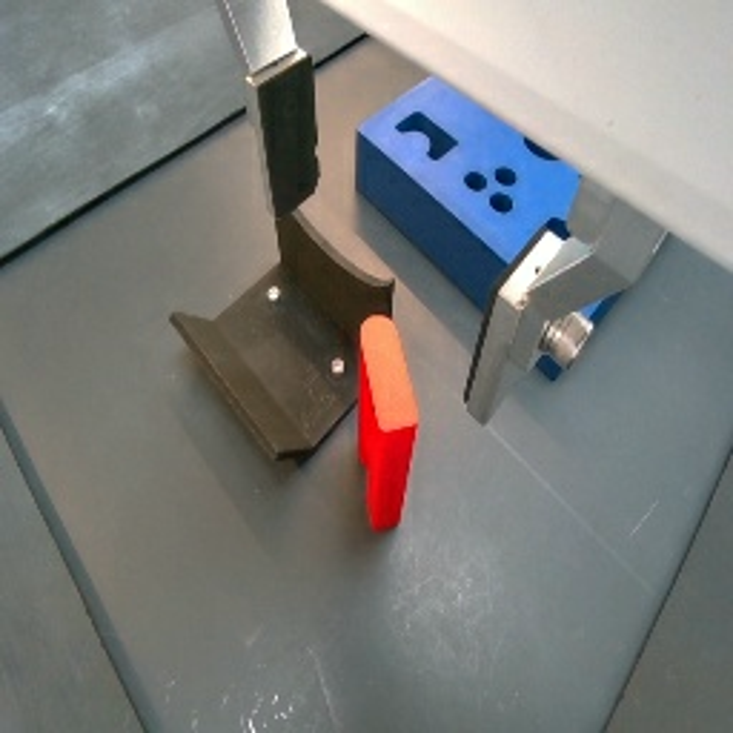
- depth reading for the spot at <488, 519>: 29.5 cm
- board (x, y): <433, 184>
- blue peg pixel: not in view
- fixture in view: yes
